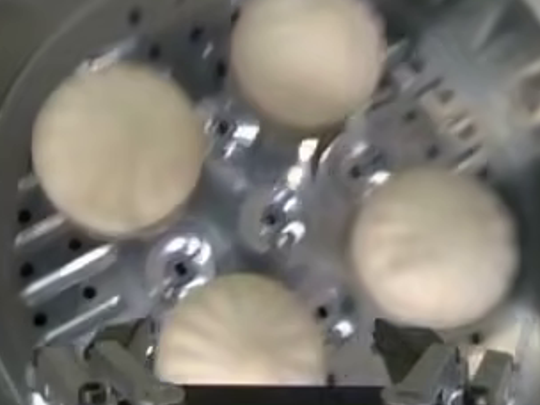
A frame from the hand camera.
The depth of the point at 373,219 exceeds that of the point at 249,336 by 0.037 m.
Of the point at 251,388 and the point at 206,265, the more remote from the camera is the point at 206,265.
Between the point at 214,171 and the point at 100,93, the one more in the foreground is the point at 100,93.
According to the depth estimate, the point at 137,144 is 0.237 m from the camera.
